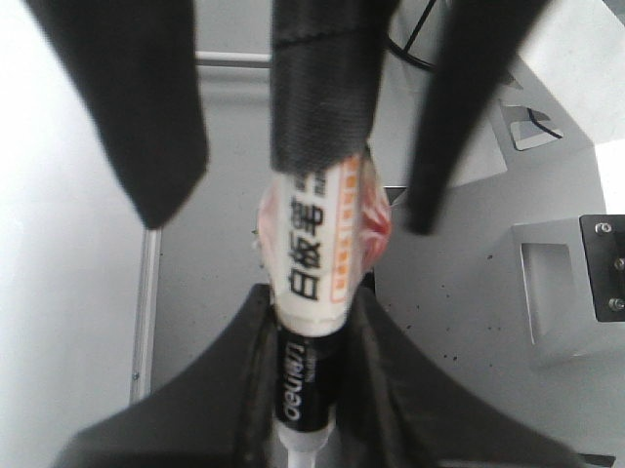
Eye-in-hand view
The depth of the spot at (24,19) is 31.5 cm.
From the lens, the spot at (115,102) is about 7.5 cm away.
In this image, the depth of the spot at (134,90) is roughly 7.3 cm.
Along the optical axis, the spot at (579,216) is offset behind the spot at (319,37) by 27.4 cm.
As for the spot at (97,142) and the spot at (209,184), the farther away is the spot at (209,184).
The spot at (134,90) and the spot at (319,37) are 3.0 cm apart.
